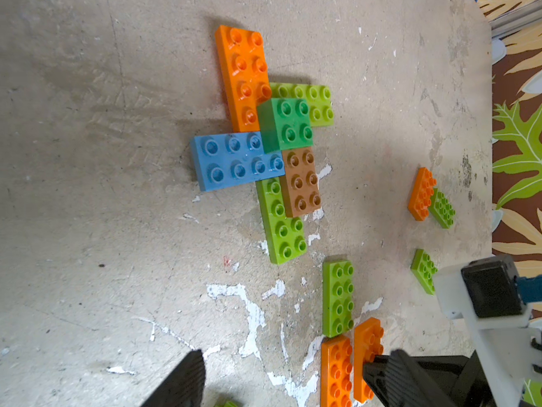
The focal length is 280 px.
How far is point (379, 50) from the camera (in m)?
0.329
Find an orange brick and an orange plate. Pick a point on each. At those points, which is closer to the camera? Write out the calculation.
Orange brick: at (241, 44), depth ≈ 18.7 cm
Orange plate: at (370, 331), depth ≈ 25.8 cm
Compare the depths: 18.7 < 25.8
Closer: orange brick
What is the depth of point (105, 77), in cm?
15.3
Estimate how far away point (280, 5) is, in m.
0.233
